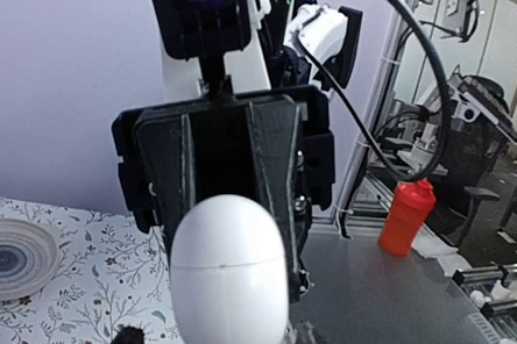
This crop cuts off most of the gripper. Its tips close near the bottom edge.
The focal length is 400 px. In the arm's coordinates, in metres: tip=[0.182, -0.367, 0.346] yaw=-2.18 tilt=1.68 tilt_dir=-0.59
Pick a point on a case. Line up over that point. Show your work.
Case: at (229, 281)
Where the gripper would land: (219, 342)
Gap right in the image ≈ -0.004 m
Gap up in the image ≈ -0.015 m (measured in the arm's xy plane; from this camera angle, the point appears above the landing spot)
Image right, in the arm's axes = (cos(yaw), sin(yaw)) = (cos(-2.18), sin(-2.18)) = (-0.572, -0.820)
Image up, in the arm's axes = (-sin(yaw), cos(yaw)) = (0.820, -0.572)
Move = gap right × image right + gap up × image up = -0.004 × (-0.572, -0.820) + (-0.015) × (0.820, -0.572) = (-0.010, 0.012) m
New position = tip + move = (0.182, -0.367) + (-0.010, 0.012) = (0.172, -0.355) m
Distance to move = √((-0.010)² + 0.012²) = 0.016 m
Lined up to begin with (within 0.02 m)? 0.016 < 0.02, so yes
